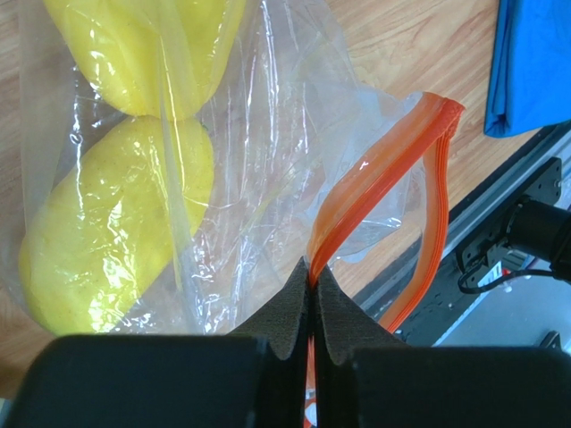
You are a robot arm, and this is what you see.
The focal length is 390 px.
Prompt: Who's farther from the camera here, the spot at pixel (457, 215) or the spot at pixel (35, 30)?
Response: the spot at pixel (457, 215)

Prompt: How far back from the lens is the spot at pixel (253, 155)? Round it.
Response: 0.26 metres

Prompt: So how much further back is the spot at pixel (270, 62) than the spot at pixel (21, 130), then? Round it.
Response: 0.05 metres

